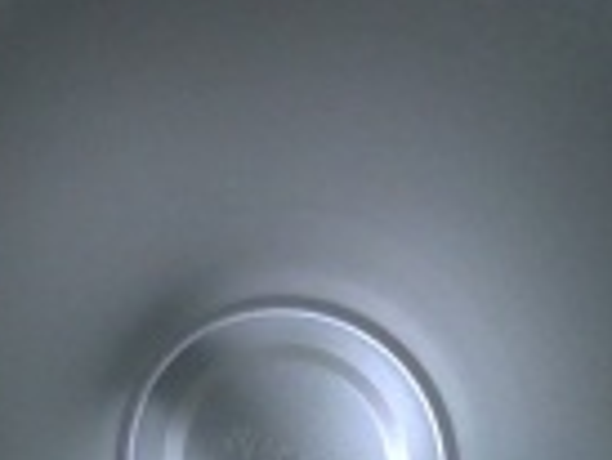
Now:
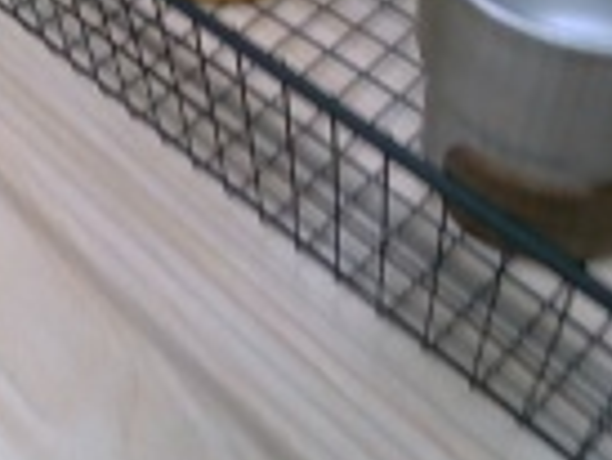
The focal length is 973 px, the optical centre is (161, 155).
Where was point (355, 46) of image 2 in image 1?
out of view
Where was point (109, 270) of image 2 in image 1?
out of view
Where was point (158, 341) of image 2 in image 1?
out of view
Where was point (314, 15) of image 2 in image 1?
out of view
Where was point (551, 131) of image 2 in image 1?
out of view
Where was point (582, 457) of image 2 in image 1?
out of view
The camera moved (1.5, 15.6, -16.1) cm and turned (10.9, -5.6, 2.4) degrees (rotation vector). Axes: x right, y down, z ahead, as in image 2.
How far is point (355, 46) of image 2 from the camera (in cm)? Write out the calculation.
In image 1: out of view, so can't triangulate
Depth ≈ 28.5 cm
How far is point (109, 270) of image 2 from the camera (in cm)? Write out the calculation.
In image 1: out of view, so can't triangulate
Depth ≈ 25.6 cm
